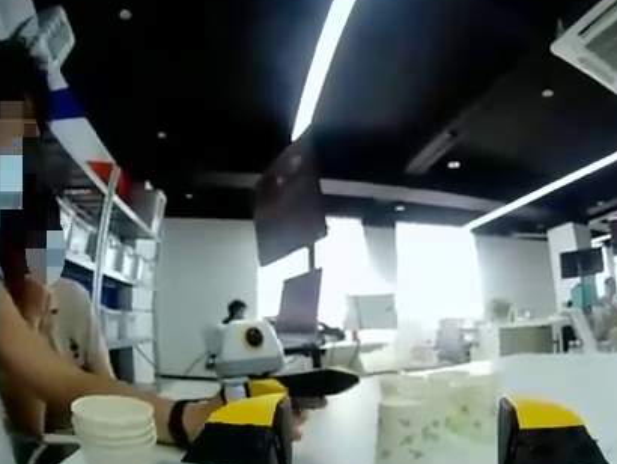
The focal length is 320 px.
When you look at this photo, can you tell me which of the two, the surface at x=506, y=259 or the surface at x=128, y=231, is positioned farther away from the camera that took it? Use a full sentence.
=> In this photo, of the surface at x=506, y=259 and the surface at x=128, y=231, the more distant one is the surface at x=506, y=259.
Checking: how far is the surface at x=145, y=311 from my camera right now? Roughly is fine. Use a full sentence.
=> The photo places the surface at x=145, y=311 at a depth of 3.3 meters.
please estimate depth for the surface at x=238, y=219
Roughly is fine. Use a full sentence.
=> Measured from the camera, the surface at x=238, y=219 is 4.8 meters away.
